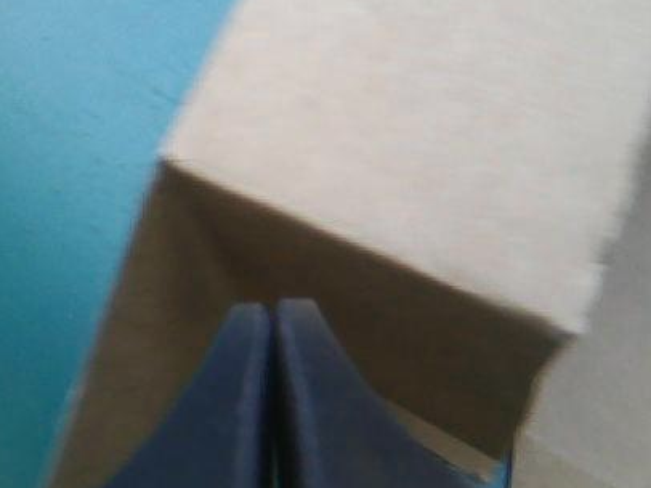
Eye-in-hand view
What depth does the camera see the surface at (579, 350) at? Answer in a sentence.

That's 35.6 centimetres.

For this image, is the surface at (180, 474) less than 10 centimetres away from the camera?

Yes

From where this photo was taken, how far away is the surface at (284, 350)? Answer in a sentence.

It's roughly 10.3 centimetres from the lens.

how far away is the surface at (646, 198) from the camera in this shot
Answer in a sentence.

The depth is 36.6 centimetres.

What's the distance to the surface at (566, 379) from the camera position? Answer in a sentence.

It's 35.3 centimetres away.

